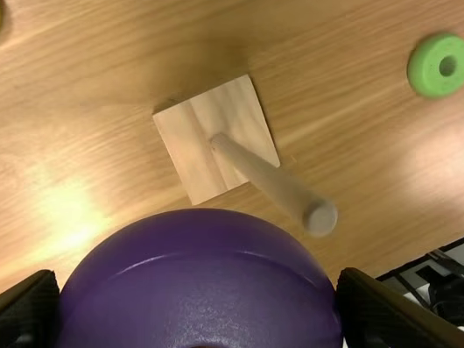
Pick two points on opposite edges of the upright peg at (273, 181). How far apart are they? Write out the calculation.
Real span ≈ 1.4 cm
Edge pixels: (264, 193), (283, 170)
Span in pixels = sqrt((283 - 264)^2 + (193 - 170)^2) = 30 px
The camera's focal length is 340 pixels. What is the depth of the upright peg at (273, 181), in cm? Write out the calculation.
Depth = focal length * real span / span in pixels = 340 * 1.4 / 30 = 15.9 cm
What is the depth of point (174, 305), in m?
0.077
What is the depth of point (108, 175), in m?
0.294
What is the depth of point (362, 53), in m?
0.300
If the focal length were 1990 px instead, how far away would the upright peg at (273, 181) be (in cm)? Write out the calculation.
Depth = focal length * real span / span in pixels = 1990 * 1.4 / 30 = 92.9 cm
